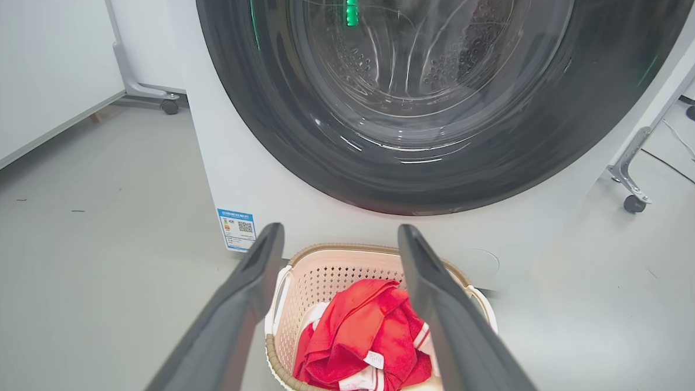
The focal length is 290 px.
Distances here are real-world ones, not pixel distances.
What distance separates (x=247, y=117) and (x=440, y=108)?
243 mm

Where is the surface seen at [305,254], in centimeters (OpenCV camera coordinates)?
(-6.2, 8.8, 43.1)

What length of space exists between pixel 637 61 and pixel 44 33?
1.054m

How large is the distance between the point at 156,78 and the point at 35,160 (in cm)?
39.7

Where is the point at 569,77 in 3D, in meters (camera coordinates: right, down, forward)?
(0.219, -0.116, 0.278)

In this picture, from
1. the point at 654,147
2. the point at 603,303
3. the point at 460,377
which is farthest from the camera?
the point at 654,147

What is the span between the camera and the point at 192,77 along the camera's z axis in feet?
1.167

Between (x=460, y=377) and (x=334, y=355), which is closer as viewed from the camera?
(x=460, y=377)

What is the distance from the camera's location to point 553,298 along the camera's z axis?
0.571m

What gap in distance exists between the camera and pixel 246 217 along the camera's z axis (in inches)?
19.78

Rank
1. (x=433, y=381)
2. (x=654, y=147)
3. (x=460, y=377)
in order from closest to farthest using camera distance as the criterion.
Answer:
(x=460, y=377) → (x=433, y=381) → (x=654, y=147)

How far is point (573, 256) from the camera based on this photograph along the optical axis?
67.0 cm

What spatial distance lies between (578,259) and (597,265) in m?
0.042

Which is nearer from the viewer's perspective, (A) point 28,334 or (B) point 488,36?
(B) point 488,36

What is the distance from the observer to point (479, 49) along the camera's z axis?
0.324 meters

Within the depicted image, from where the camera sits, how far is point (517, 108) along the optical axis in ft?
1.069

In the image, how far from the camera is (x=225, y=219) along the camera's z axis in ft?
1.689

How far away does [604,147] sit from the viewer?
337 mm

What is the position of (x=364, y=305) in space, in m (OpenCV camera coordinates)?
(0.023, 0.148, 0.396)

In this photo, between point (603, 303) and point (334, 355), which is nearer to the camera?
point (334, 355)

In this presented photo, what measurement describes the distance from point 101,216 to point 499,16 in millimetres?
819

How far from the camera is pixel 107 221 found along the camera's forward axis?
2.042 feet

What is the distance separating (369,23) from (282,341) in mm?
401
